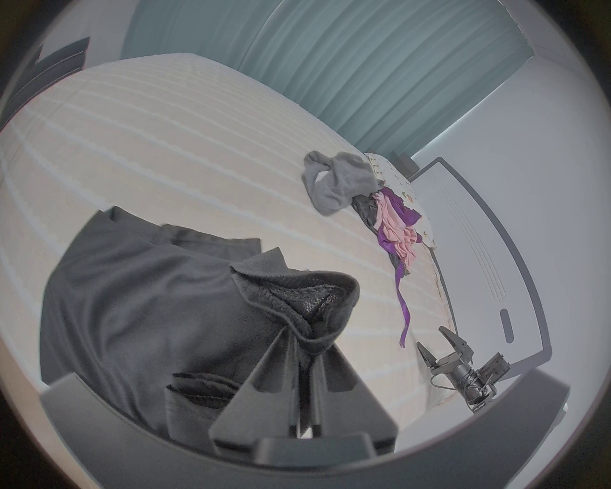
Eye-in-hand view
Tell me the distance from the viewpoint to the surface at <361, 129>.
49.0 in
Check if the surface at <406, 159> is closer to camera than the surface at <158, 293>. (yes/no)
no
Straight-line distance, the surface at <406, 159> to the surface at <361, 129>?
20.0 in
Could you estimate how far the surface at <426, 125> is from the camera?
42.4 in
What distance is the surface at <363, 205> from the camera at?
18.8 in
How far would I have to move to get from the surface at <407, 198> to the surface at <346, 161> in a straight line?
21.7 in
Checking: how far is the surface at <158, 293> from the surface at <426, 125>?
75.6 in
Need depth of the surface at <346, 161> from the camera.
14.8 in
